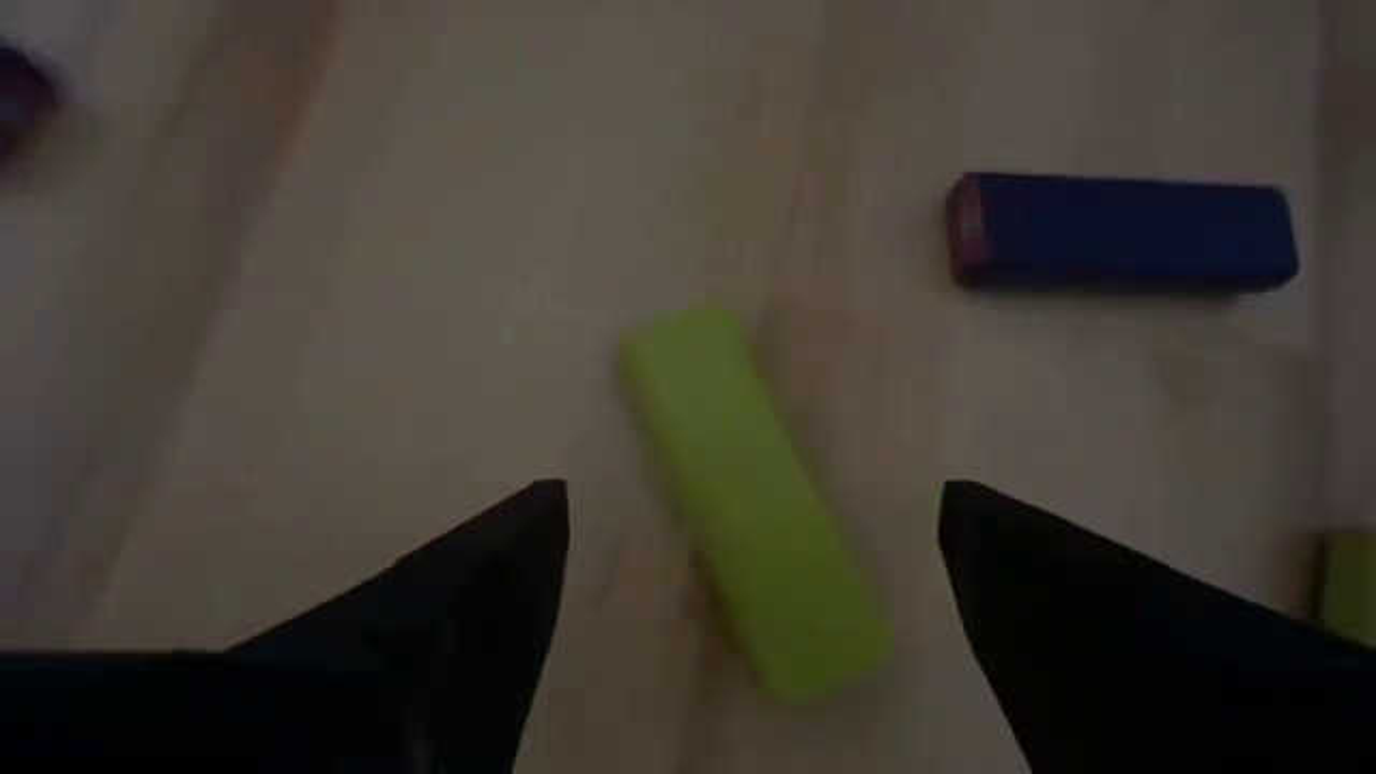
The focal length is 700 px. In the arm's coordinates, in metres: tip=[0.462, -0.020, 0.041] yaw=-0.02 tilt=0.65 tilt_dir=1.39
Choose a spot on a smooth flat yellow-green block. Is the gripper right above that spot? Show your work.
Smooth flat yellow-green block: at (755, 499)
Where the gripper would land: (733, 528)
Gap right in the image: about 0.004 m
Gap up in the image: about 0.005 m
Image right, in the arm's axes = (cos(yaw), sin(yaw)) = (cos(-0.02), sin(-0.02)) = (1.000, -0.020)
Image up, in the arm's axes = (-sin(yaw), cos(yaw)) = (0.020, 1.000)
Move = gap right * image right + gap up * image up = 0.004 * (1.000, -0.020) + 0.005 * (0.020, 1.000) = (0.004, 0.005) m
Target = tip + move = (0.462, -0.020) + (0.004, 0.005) = (0.466, -0.015) m
Length of the move = sqrt(0.004^2 + 0.005^2) = 0.006 m
Lined up (within 0.02 m)? 0.006 < 0.02, so yes
